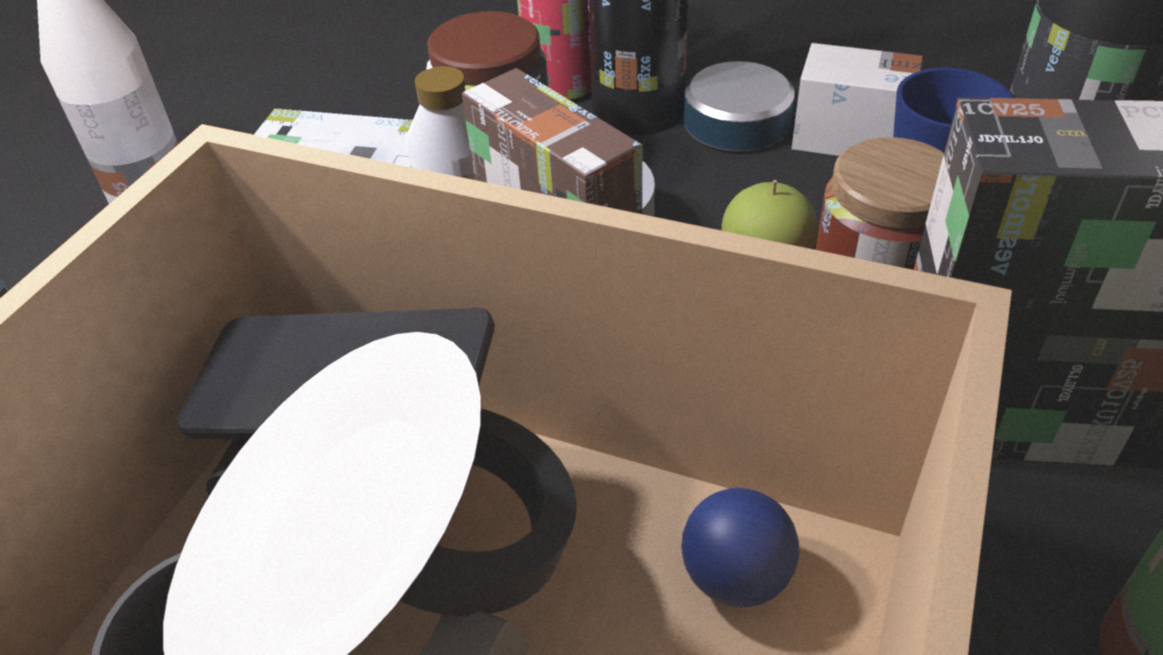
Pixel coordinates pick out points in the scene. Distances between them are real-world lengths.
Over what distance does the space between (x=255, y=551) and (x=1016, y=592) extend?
0.365 meters

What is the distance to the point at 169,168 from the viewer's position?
0.483 m

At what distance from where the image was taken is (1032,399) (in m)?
0.507

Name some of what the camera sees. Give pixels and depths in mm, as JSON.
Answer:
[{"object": "can", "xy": [738, 106], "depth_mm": 745}, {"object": "plate", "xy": [330, 505], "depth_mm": 411}]

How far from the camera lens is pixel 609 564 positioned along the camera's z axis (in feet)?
1.653

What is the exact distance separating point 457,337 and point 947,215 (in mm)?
242

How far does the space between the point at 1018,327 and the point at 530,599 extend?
0.275m

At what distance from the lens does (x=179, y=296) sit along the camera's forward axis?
50.6 cm

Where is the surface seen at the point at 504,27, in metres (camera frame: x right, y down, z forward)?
(-0.052, -0.204, 0.665)

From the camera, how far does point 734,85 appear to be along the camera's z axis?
0.767 meters

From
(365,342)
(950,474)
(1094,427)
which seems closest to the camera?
(950,474)

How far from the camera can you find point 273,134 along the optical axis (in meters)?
0.793

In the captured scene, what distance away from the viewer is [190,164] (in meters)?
0.491

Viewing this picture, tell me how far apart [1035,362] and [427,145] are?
1.210ft

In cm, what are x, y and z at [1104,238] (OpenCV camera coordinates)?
(23.1, -3.9, 43.1)

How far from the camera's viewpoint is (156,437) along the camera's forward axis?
1.688ft

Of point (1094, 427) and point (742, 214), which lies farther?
point (742, 214)
